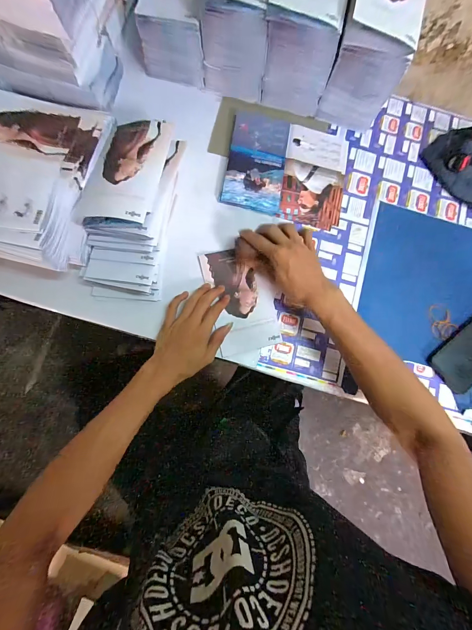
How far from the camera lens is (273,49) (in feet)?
1.410

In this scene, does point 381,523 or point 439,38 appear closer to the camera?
point 439,38

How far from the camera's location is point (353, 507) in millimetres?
1125

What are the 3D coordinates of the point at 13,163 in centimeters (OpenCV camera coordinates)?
(-29.5, -20.0, 36.5)

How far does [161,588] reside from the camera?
0.243 meters

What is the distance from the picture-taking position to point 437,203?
520mm

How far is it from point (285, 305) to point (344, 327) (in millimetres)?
116

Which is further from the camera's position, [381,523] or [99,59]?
[381,523]

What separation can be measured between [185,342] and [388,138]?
54.6 centimetres

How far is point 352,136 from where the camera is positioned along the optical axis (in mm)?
528

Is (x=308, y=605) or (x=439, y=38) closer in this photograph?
(x=308, y=605)

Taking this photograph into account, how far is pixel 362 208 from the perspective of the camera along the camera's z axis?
51.0 centimetres

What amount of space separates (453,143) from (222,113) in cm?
42.3

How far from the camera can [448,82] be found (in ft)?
1.878

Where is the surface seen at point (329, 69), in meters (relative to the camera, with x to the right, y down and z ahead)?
(0.150, -0.392, 0.440)

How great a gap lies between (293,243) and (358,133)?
0.302 meters

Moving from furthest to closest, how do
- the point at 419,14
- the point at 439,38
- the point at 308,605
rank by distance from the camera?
1. the point at 439,38
2. the point at 419,14
3. the point at 308,605

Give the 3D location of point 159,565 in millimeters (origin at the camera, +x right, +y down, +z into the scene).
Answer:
(-75, 244, 269)

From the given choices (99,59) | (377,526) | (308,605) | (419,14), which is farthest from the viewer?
(377,526)

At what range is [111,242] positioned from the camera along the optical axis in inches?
16.40

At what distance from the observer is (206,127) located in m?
0.512

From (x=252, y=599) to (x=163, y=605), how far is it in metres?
0.076

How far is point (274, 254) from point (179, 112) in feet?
1.163
